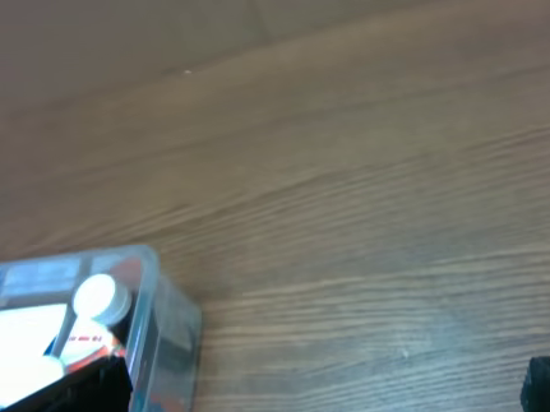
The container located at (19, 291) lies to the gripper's left.
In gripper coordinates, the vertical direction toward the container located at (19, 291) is down.
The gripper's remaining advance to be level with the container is 237 mm.
